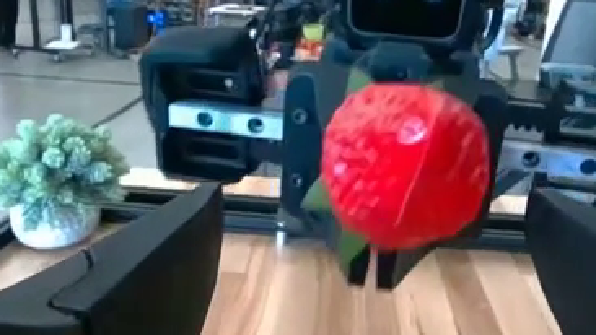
Pixel [65, 13] vs pixel [222, 152], which is nearer the lens? -> pixel [222, 152]
closer to camera: pixel [118, 56] or pixel [329, 111]? -> pixel [329, 111]
How far back is pixel [147, 10] relative to pixel [469, 153], as seen by the camera? (Unit: m) -> 5.28m
I'm checking: pixel [92, 39] further than 2m from the camera? Reply YES or NO. -> YES
How far apart are pixel [147, 10] and pixel [329, 111] in real space, point to point? (Unit: m) -> 5.67m
